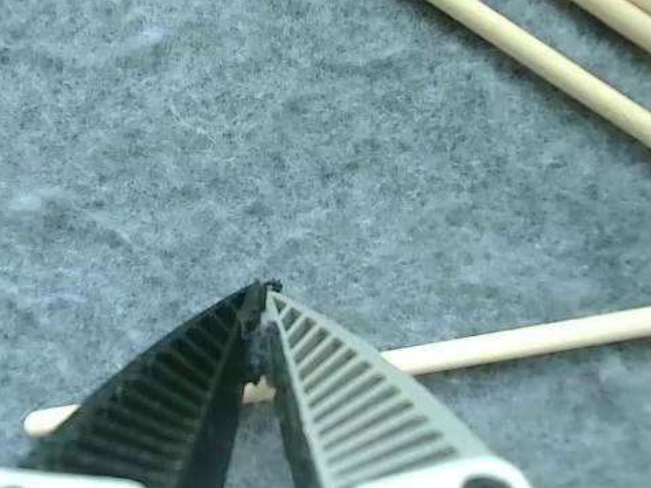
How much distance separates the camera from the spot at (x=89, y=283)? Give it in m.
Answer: 0.135 meters
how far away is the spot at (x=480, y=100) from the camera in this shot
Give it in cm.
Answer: 13.3 centimeters
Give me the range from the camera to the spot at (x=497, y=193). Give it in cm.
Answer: 13.3 centimeters
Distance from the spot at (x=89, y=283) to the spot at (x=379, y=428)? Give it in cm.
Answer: 7.9 centimeters
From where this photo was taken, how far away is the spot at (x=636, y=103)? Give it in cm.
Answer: 13.3 centimeters
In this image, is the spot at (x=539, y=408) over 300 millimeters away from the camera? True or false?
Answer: false
